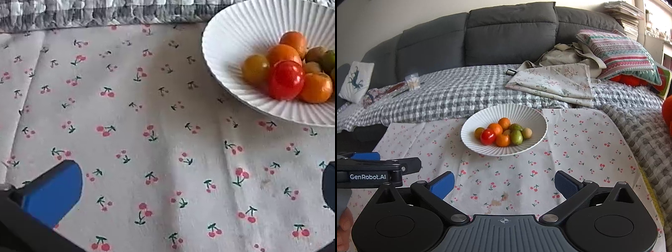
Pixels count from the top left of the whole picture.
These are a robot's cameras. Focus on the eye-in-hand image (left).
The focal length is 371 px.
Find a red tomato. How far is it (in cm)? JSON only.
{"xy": [285, 79], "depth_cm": 33.5}
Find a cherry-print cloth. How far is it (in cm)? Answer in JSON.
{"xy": [131, 141], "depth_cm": 32.6}
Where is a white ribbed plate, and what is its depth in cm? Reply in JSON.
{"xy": [241, 26], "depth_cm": 42.7}
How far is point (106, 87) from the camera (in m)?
0.37
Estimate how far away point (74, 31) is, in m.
0.43
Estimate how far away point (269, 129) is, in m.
0.35
